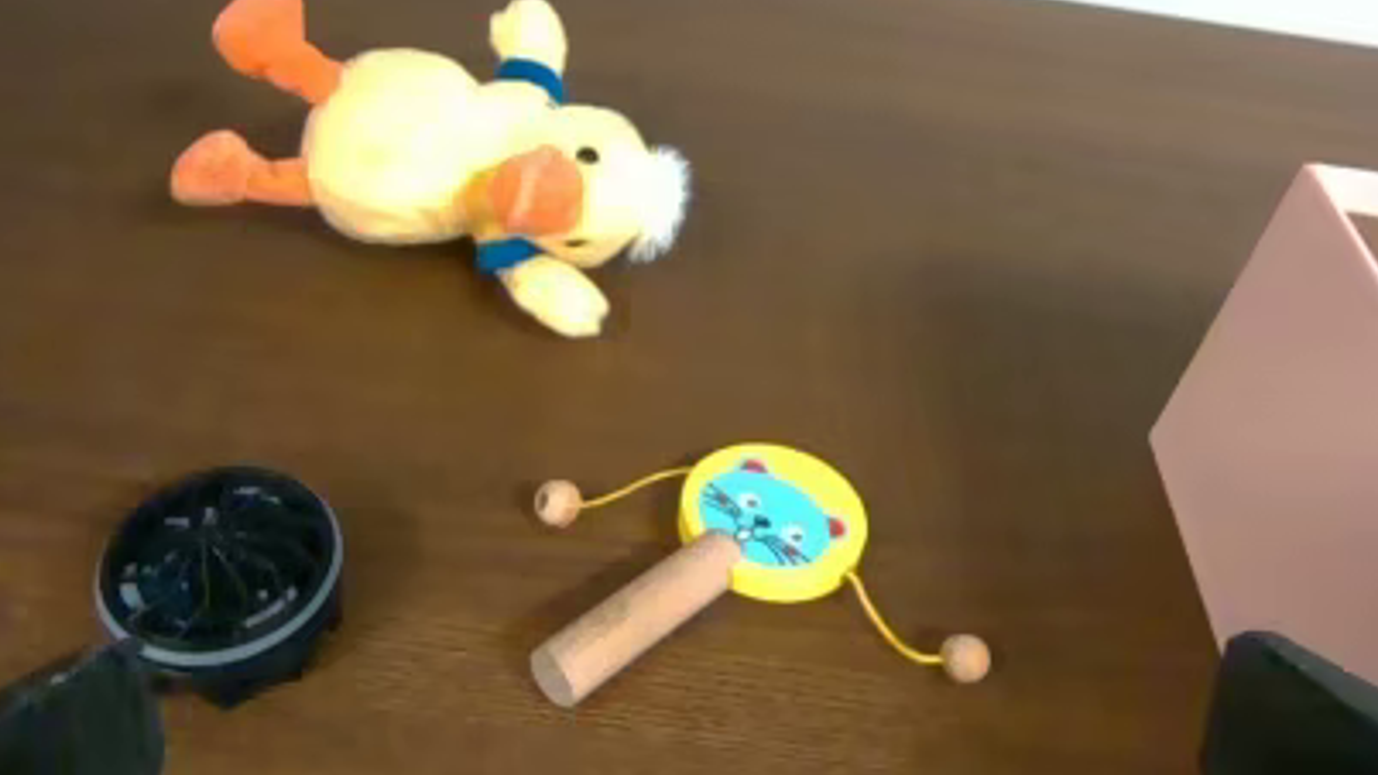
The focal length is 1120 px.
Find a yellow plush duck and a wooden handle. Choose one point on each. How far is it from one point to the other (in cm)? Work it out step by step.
Yellow plush duck: pixel (447, 159), depth ≈ 33.7 cm
Wooden handle: pixel (611, 632), depth ≈ 25.1 cm
Offset in the image plane ≈ 13.0 cm
Depth offset = 33.7 − 25.1 = 8.6 cm
Distance = √(offset in the image plane² + depth offset²) = √(13.0² + 8.6²) = 15.6 cm
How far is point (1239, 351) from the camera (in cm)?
29.5
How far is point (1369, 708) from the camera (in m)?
0.08
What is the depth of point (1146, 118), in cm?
50.8
